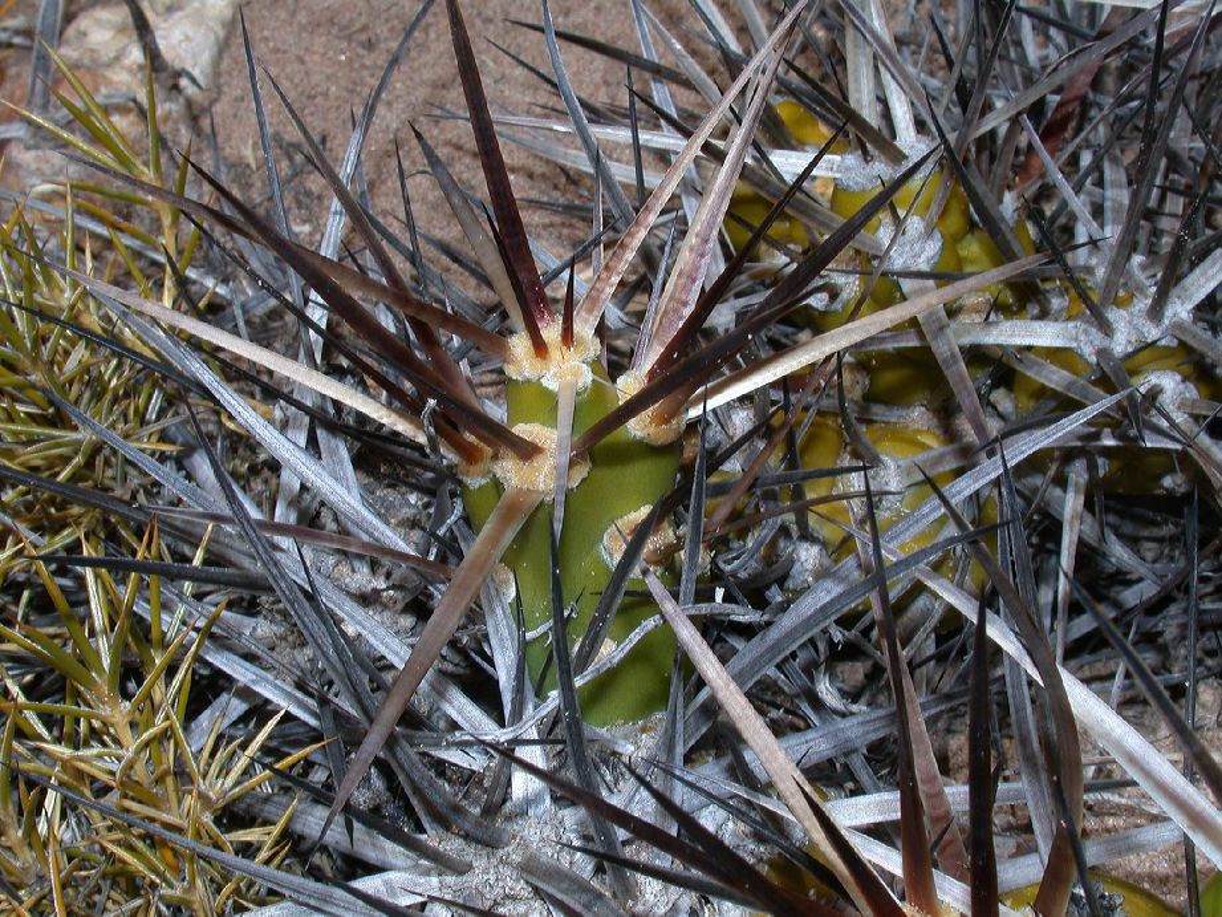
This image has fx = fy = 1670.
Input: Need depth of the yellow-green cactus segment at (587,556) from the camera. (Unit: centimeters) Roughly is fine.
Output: 16cm
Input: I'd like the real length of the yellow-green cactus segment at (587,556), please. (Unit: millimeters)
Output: 35mm
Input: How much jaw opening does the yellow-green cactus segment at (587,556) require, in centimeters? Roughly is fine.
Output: 2cm
